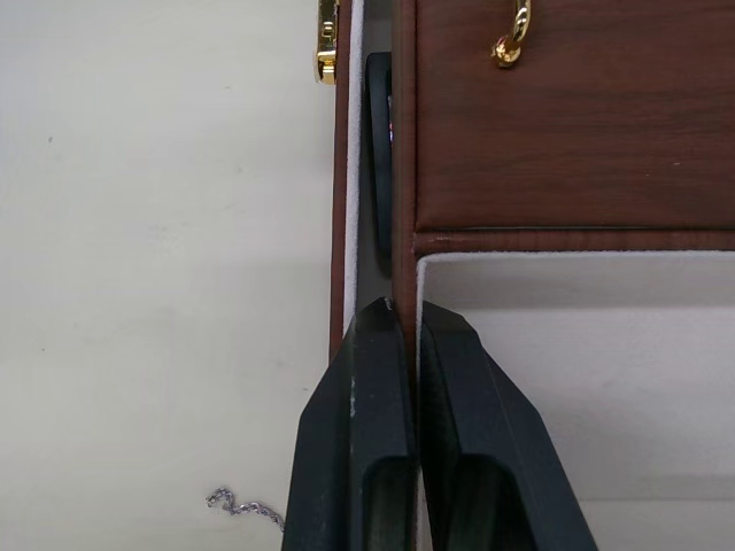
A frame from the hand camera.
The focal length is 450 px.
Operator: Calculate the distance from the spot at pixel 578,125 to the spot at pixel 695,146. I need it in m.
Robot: 0.024 meters
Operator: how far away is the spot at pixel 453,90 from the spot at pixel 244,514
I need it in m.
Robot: 0.152 meters
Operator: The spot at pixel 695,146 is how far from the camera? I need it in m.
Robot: 0.086 meters
